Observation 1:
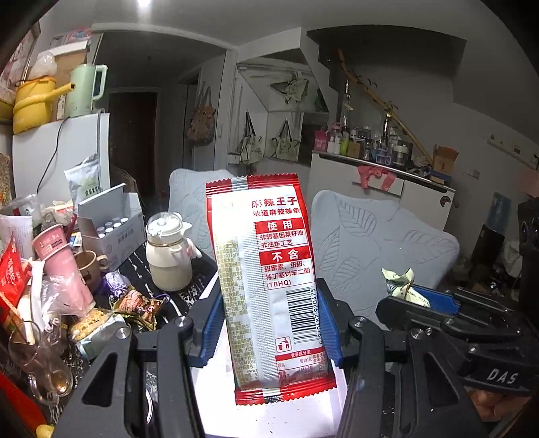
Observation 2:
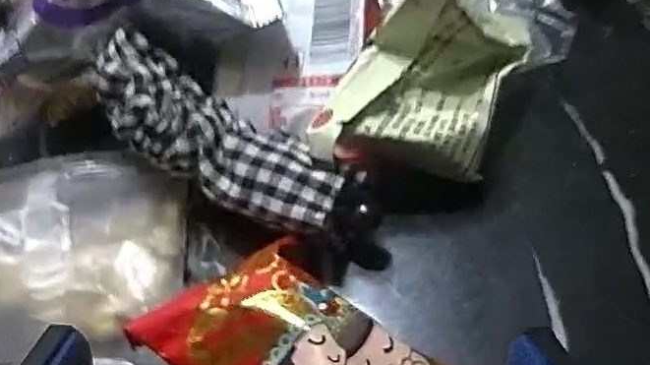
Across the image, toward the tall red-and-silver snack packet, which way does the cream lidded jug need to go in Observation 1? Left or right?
right

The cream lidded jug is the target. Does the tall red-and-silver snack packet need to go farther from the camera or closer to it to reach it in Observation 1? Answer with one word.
farther

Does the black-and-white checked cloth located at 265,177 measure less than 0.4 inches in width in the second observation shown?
no

